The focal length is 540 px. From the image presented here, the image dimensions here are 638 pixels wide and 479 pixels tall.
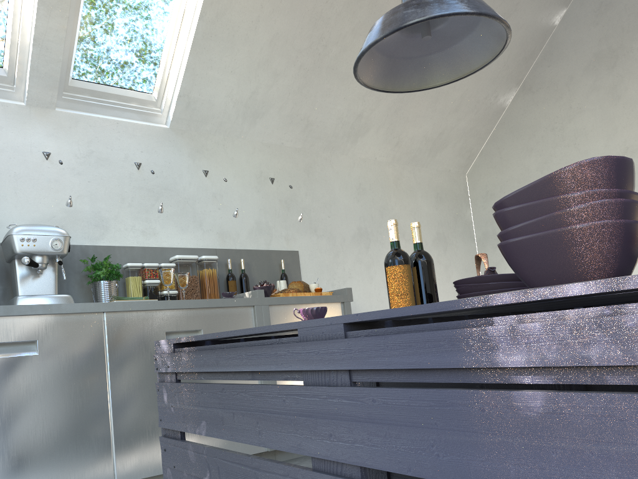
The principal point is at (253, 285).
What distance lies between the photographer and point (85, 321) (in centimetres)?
287

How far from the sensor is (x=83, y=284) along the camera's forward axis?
3431 mm

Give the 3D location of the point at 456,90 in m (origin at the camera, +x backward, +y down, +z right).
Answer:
(-4.98, -1.78, 1.89)

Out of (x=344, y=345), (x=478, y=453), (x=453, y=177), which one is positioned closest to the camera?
(x=478, y=453)

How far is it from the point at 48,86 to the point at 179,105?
0.89 m

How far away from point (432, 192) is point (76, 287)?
3706mm

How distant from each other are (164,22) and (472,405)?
141 inches

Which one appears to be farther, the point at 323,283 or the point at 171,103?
the point at 323,283

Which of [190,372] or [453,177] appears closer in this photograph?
[190,372]

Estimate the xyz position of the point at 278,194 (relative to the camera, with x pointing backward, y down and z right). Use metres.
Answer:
(-4.40, -0.73, 0.22)

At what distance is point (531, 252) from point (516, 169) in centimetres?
506

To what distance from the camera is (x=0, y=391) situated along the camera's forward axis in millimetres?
2606

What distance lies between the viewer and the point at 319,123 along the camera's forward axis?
4521mm

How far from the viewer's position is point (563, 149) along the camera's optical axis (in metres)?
4.99

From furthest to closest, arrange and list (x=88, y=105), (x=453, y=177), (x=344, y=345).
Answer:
(x=453, y=177)
(x=88, y=105)
(x=344, y=345)

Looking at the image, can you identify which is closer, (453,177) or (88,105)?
(88,105)

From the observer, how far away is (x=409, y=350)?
2.62 feet

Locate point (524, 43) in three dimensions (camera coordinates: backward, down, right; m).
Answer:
(-4.98, -2.21, 2.52)

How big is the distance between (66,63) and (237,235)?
1.62 metres

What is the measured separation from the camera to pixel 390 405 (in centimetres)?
83

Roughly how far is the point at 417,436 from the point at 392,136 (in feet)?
15.1

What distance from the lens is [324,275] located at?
14.9 ft

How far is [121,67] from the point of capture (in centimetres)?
369
